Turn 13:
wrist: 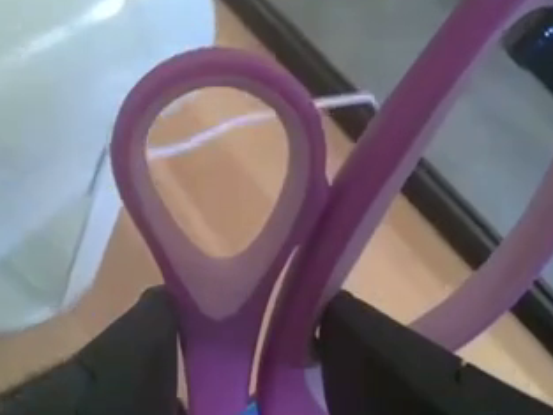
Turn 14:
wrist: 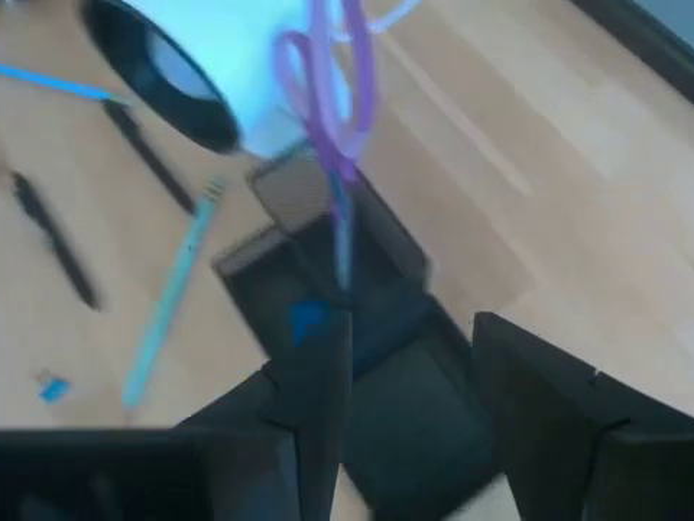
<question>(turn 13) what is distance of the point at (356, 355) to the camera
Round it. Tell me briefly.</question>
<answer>It's about 9 cm away.</answer>
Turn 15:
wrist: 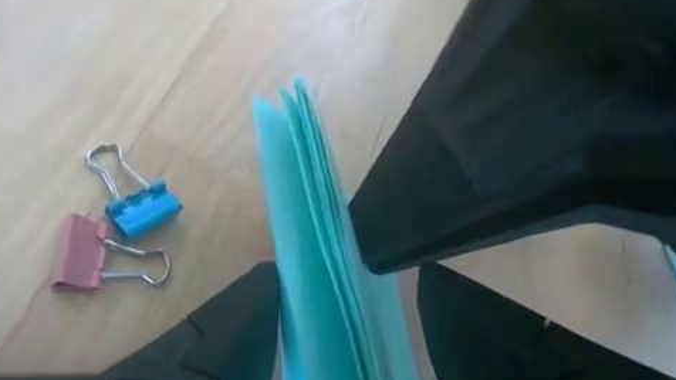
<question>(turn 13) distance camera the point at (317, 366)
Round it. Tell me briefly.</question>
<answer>Estimated at 11 cm.</answer>
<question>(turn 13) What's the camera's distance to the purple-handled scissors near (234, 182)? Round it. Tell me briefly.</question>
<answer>35 cm.</answer>
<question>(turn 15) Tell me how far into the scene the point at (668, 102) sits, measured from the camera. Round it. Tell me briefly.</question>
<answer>It's roughly 8 cm from the lens.</answer>
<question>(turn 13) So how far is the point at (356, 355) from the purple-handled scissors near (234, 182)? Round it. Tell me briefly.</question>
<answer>It comes to 27 cm.</answer>
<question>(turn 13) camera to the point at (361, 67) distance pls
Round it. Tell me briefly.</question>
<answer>The camera is 208 cm from the point at (361, 67).</answer>
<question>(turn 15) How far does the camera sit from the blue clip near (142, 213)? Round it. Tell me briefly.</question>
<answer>Somewhere near 10 cm.</answer>
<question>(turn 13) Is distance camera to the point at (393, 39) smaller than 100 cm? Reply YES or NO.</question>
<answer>NO.</answer>
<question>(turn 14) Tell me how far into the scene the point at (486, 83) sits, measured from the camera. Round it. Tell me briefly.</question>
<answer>Around 38 cm.</answer>
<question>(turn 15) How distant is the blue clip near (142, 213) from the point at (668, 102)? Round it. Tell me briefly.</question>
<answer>Close to 10 cm.</answer>
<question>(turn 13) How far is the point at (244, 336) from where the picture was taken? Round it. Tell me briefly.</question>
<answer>I'd estimate 10 cm.</answer>
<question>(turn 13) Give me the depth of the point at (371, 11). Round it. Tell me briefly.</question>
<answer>It's roughly 241 cm from the lens.</answer>
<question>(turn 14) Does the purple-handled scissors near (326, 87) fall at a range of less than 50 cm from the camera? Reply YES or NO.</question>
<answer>YES.</answer>
